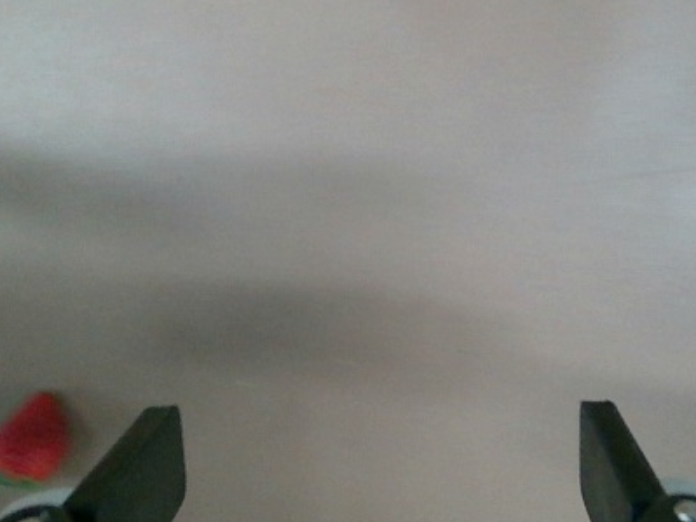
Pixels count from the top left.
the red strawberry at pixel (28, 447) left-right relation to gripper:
Left
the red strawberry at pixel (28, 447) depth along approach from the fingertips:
130 mm
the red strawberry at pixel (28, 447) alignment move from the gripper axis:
167 mm to the left / 82 mm down
